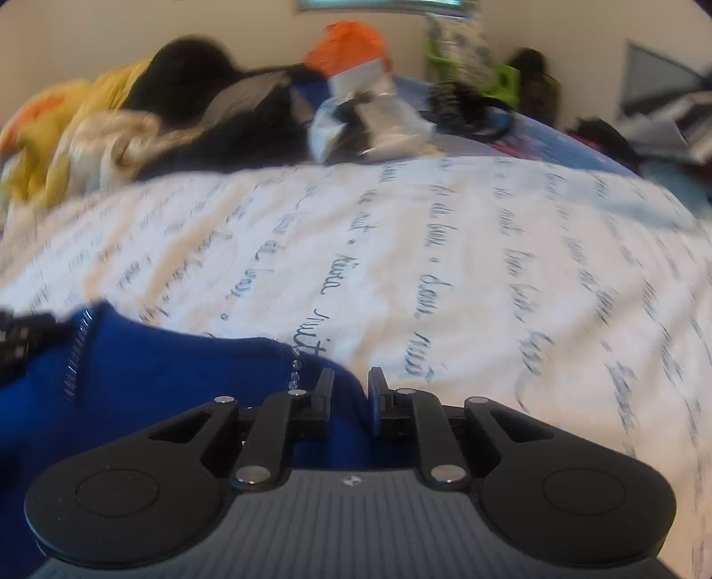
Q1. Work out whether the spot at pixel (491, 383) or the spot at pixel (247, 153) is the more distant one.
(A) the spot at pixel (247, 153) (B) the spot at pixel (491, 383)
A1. (A) the spot at pixel (247, 153)

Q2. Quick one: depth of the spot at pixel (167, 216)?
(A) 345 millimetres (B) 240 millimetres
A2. (A) 345 millimetres

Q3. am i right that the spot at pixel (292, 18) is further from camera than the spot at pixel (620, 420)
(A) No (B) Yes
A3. (B) Yes

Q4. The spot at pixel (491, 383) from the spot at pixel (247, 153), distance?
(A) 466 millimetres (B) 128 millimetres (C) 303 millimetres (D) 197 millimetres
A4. (A) 466 millimetres

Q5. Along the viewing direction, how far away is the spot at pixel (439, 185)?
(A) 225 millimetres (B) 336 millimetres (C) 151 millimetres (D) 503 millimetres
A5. (B) 336 millimetres

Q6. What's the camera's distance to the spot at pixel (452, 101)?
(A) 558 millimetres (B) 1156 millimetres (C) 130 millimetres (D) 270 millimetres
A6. (A) 558 millimetres

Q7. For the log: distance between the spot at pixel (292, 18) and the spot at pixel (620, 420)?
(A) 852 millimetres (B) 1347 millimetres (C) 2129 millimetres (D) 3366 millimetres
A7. (C) 2129 millimetres

